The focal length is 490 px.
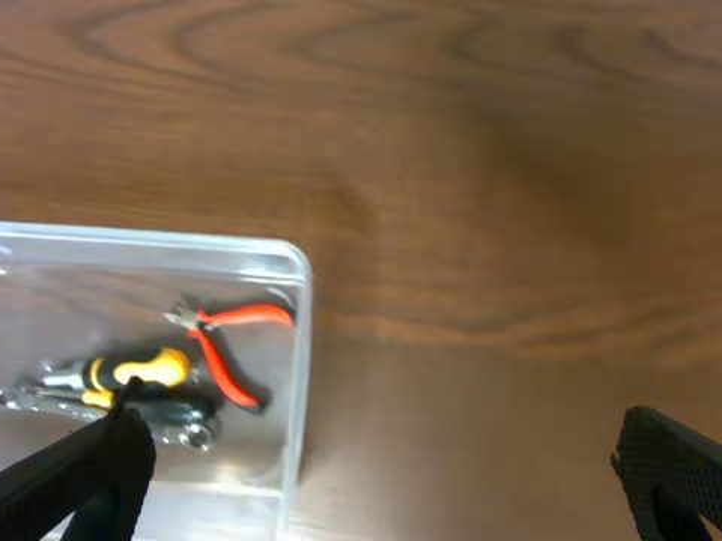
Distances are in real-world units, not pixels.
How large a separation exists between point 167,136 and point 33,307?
17.5 cm

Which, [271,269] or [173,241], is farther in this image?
[271,269]

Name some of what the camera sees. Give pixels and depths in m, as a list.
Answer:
- pliers [253, 314]: 0.380 m
- screwdriver [130, 370]: 0.361 m

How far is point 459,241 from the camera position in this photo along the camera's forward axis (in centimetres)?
38.7

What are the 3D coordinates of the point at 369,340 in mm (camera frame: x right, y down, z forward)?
(7, 54, 379)

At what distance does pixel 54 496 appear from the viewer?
7.1 cm

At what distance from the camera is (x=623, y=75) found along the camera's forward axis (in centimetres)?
40.0

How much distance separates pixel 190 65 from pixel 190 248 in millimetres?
211

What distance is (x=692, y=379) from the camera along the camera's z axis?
1.173ft

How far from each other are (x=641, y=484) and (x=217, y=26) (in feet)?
1.522

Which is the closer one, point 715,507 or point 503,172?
point 715,507

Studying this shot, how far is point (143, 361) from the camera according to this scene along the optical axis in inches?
14.69

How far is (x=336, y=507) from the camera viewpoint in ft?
1.184

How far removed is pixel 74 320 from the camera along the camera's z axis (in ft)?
1.296

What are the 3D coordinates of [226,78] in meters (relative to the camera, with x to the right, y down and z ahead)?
(-0.115, -0.165, 0.423)

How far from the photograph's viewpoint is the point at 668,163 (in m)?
0.385

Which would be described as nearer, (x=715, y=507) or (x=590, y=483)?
(x=715, y=507)

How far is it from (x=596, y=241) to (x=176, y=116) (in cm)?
36.3
